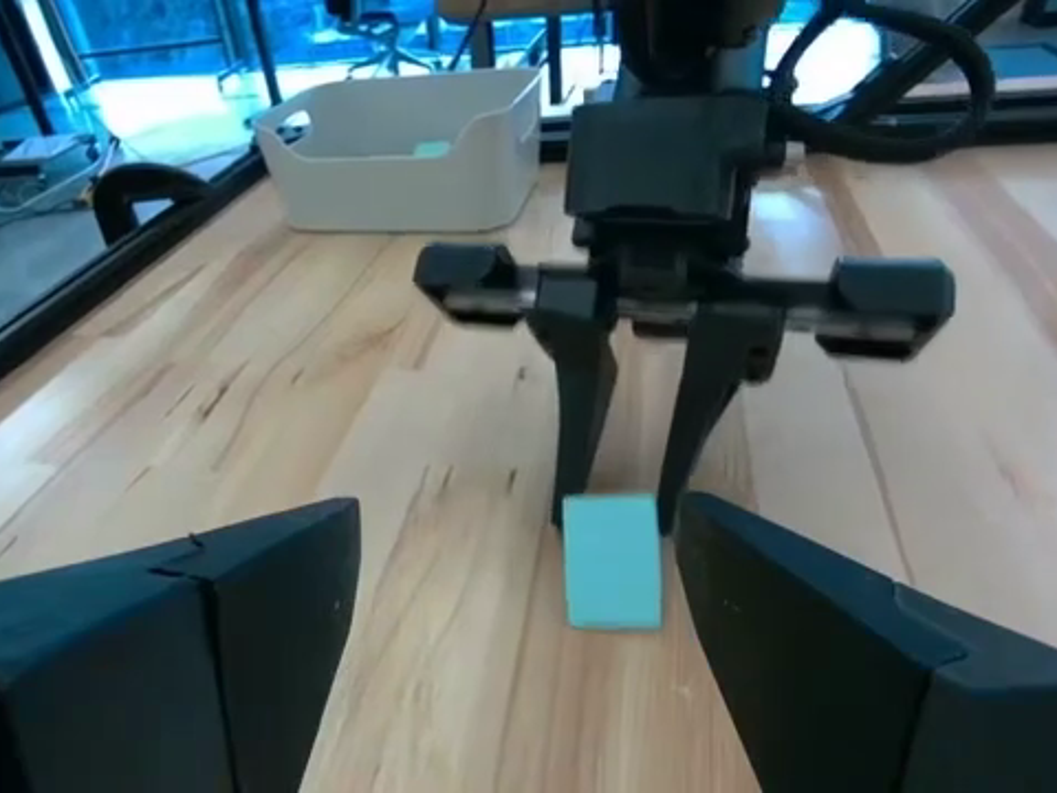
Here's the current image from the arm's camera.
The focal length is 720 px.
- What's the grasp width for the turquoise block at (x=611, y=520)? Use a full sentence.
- The real-world width of the turquoise block at (x=611, y=520) is close to 31 millimeters.
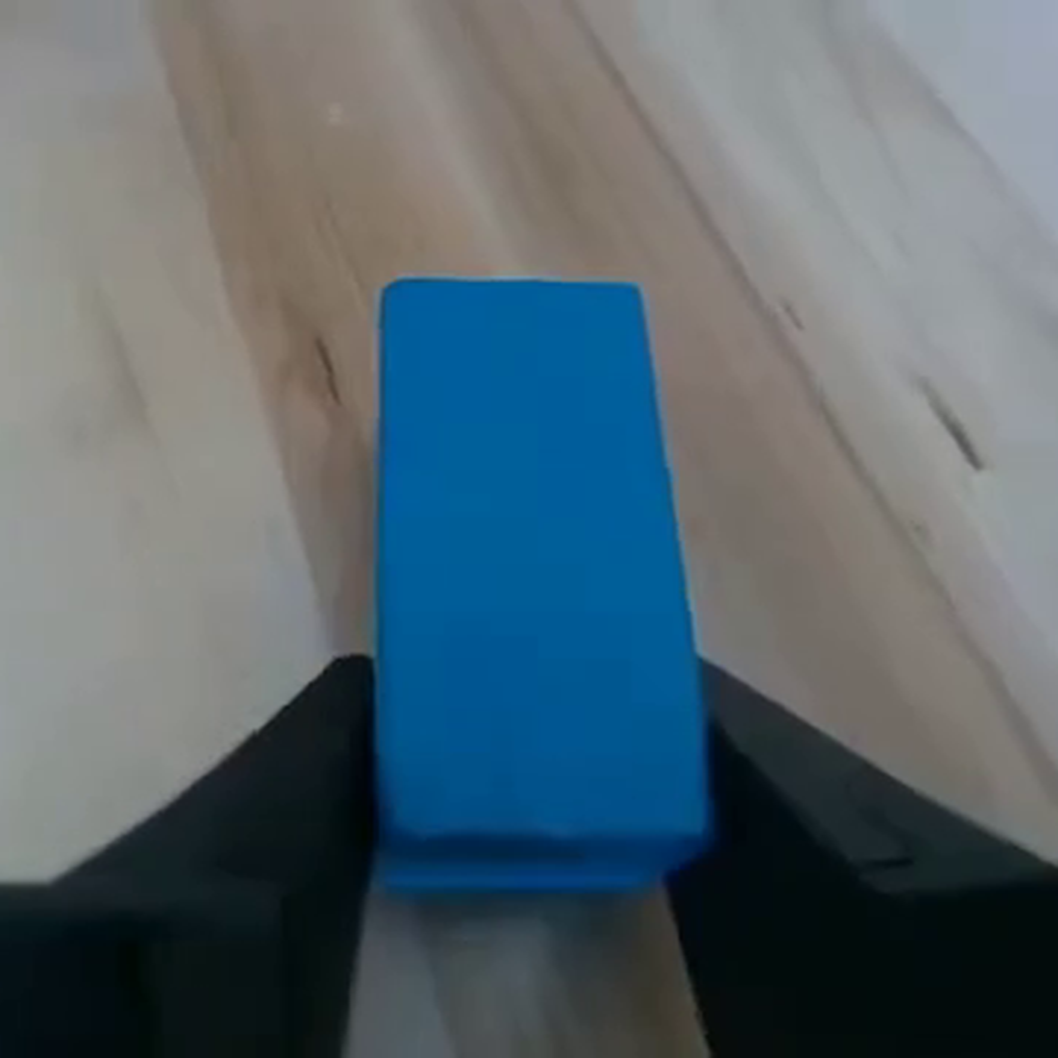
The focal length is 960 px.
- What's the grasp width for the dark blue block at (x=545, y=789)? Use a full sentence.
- The real-world width of the dark blue block at (x=545, y=789) is close to 28 millimeters.
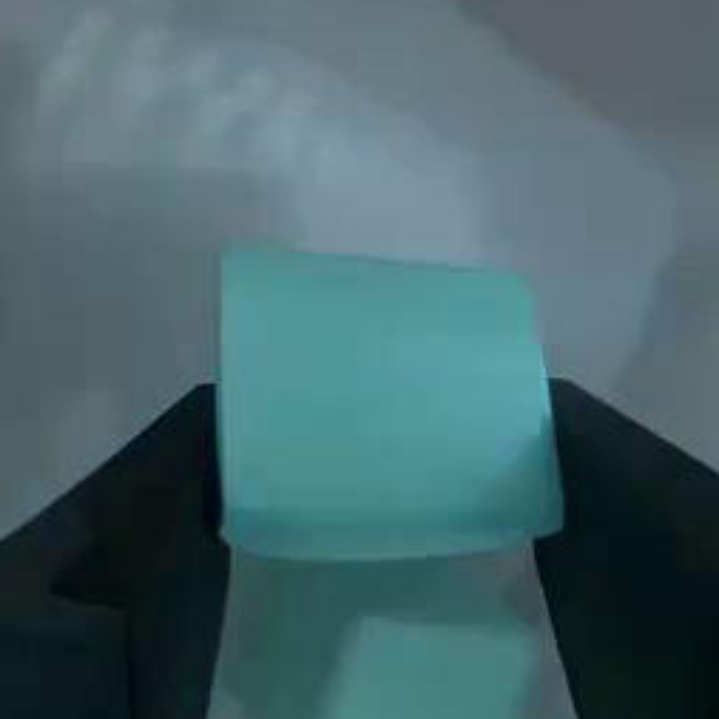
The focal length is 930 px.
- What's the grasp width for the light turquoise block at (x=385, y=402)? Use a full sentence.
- The real-world width of the light turquoise block at (x=385, y=402) is close to 33 millimeters.
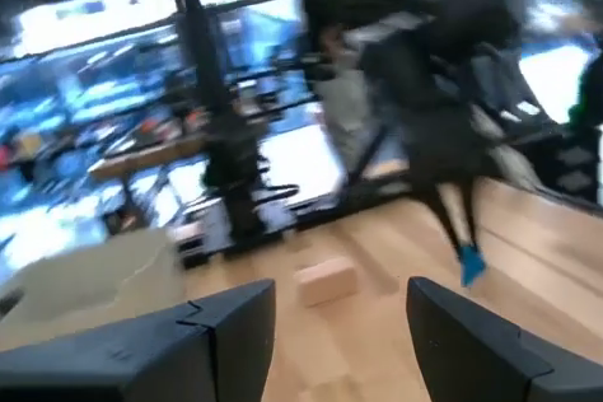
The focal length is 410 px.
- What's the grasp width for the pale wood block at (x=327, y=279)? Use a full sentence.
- The real-world width of the pale wood block at (x=327, y=279) is close to 39 millimeters.
